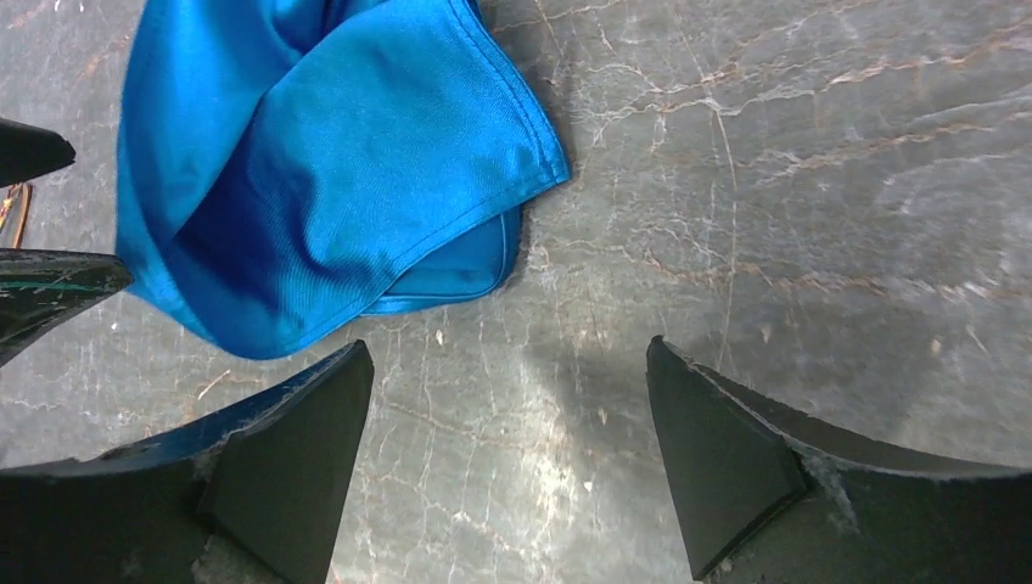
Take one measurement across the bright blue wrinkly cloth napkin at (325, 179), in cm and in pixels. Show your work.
True size ≈ 16.0 cm
Edge pixels: (118, 179), (567, 179)
Size in pixels = 567 - 118 = 449 px
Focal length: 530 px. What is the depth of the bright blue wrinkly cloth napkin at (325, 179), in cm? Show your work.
Depth = focal length * true size / size in pixels = 530 * 16.0 / 449 = 18.9 cm
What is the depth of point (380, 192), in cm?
20.5
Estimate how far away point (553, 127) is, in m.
0.191
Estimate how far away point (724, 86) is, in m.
0.164
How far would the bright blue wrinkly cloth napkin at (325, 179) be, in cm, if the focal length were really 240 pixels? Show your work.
Depth = focal length * true size / size in pixels = 240 * 16.0 / 449 = 8.6 cm
